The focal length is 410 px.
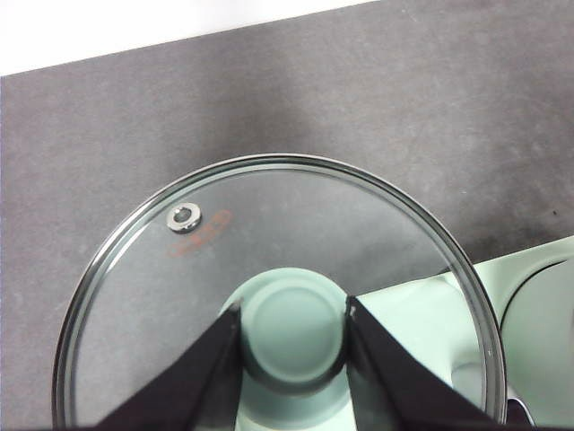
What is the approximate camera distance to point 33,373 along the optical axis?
330mm

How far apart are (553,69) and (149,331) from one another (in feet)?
1.589

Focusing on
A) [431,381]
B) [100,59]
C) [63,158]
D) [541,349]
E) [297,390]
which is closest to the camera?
[431,381]

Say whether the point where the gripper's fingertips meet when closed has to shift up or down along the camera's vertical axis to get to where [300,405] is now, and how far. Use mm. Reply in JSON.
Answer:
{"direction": "down", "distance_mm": 21}

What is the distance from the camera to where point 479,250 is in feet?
1.229

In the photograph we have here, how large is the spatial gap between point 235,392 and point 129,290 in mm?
62

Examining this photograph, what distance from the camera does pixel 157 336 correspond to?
5.84 inches

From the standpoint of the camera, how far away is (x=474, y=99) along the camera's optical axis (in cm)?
42.4

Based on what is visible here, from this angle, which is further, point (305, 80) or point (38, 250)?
point (305, 80)

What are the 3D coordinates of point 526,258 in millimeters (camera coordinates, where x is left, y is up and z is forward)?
(-185, -34, 326)

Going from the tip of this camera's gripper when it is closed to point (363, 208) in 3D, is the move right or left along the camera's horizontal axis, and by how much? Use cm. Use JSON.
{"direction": "right", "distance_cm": 2.8}

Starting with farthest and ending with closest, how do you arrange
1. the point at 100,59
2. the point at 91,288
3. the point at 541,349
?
the point at 100,59, the point at 541,349, the point at 91,288

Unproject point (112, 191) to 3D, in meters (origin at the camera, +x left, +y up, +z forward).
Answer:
(0.169, 0.023, 0.381)

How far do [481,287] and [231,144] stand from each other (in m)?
0.296

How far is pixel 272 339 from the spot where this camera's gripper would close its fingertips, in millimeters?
22

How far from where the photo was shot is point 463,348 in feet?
0.761

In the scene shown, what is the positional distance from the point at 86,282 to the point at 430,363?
18.9 centimetres

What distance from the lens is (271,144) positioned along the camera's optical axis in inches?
15.81

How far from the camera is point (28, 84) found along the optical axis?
1.350 feet

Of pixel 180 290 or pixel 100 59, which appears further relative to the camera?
pixel 100 59

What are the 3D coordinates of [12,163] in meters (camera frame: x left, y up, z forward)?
(0.266, 0.049, 0.386)

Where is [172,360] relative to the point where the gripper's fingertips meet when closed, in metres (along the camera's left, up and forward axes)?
(0.045, -0.023, 0.025)

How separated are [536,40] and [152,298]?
493 millimetres

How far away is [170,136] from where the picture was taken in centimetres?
40.0

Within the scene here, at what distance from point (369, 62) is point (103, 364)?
15.49 inches

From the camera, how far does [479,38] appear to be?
449 millimetres
